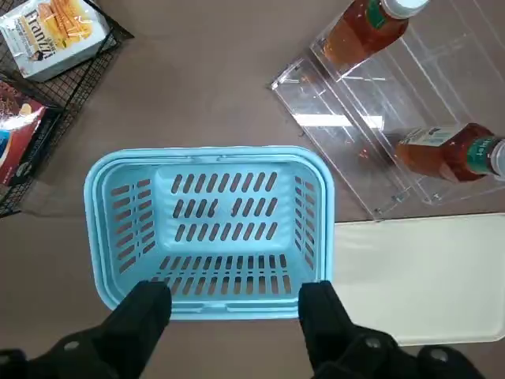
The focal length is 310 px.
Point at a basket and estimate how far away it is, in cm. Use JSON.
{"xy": [229, 225], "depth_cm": 58.2}
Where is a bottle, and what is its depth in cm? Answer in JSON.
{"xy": [463, 153], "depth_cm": 33.8}
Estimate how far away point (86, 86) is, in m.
0.54
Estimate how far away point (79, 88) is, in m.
0.54
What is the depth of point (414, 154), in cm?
43.3
